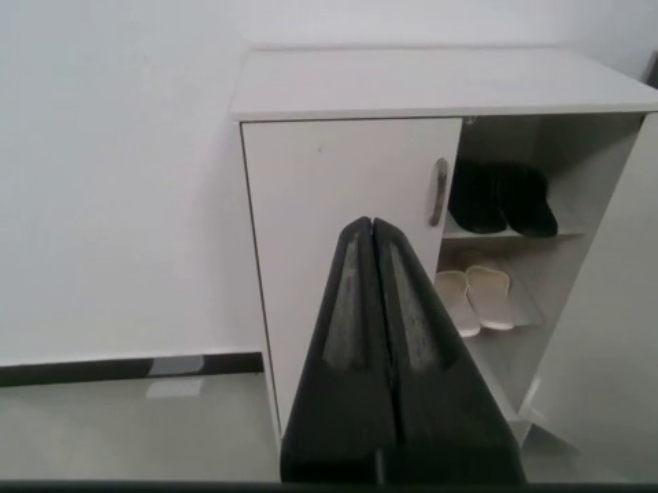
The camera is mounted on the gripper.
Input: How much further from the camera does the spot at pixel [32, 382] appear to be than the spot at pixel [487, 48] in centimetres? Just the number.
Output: 34.3
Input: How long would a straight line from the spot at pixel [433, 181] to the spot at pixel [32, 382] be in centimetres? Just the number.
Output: 98.8
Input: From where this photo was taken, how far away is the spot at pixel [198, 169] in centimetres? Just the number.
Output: 72.8
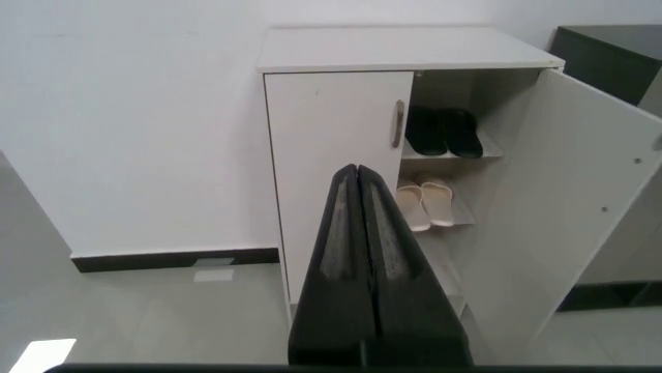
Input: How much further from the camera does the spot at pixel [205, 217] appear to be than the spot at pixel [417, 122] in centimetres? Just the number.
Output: 23.5
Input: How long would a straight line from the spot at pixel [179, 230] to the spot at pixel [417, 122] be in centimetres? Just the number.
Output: 72.3
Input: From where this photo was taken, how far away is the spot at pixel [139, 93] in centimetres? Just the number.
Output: 72.7
